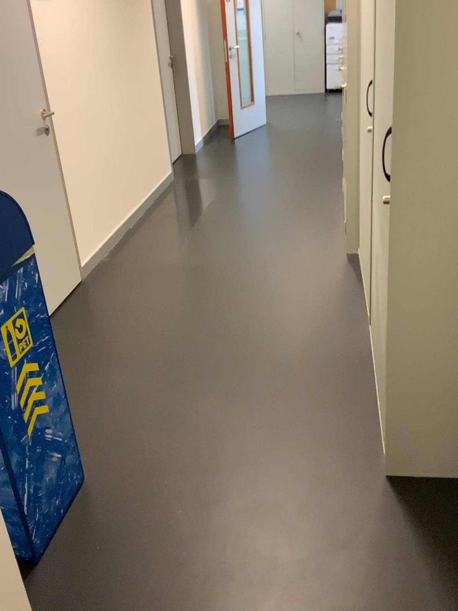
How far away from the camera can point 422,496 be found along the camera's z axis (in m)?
2.01

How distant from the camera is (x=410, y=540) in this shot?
1.85 meters

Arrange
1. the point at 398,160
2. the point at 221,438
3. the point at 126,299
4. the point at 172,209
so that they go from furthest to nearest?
the point at 172,209 > the point at 126,299 > the point at 221,438 > the point at 398,160

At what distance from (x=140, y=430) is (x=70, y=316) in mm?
1177

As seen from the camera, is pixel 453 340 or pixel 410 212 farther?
pixel 453 340

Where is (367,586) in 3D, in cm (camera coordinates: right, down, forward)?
(38, 77, 172)

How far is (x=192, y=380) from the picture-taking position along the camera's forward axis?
8.93 ft

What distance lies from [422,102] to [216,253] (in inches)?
102

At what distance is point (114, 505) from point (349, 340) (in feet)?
4.53

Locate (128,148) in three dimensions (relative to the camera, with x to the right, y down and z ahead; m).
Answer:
(-0.76, -1.19, 4.65)

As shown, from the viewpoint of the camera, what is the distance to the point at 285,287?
138 inches

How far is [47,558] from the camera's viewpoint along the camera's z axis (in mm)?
1914

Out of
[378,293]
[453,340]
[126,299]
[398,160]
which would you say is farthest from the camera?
[126,299]

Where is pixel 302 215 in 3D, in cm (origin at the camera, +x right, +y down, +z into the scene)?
(56, -68, 463)

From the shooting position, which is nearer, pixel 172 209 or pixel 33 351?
pixel 33 351

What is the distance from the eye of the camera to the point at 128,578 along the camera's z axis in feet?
5.95

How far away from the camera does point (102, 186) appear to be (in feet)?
13.6

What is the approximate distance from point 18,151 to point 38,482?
1776 millimetres

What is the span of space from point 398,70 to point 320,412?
4.52 feet

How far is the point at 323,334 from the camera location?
9.86 feet

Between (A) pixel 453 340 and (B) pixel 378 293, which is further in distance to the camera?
(B) pixel 378 293

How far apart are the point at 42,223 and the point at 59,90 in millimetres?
800

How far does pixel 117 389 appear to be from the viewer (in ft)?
8.85
